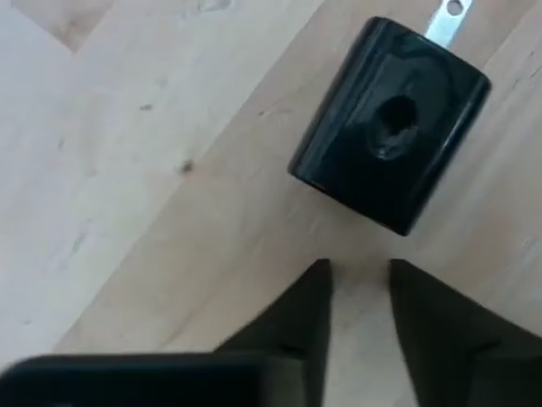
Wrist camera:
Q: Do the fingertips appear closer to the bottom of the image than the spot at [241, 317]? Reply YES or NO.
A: NO
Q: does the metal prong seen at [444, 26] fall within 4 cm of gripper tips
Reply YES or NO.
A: NO
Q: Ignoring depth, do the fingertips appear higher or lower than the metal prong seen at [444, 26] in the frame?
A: lower
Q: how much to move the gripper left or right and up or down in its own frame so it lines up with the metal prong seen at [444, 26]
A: 2.5 cm right; 6.8 cm up
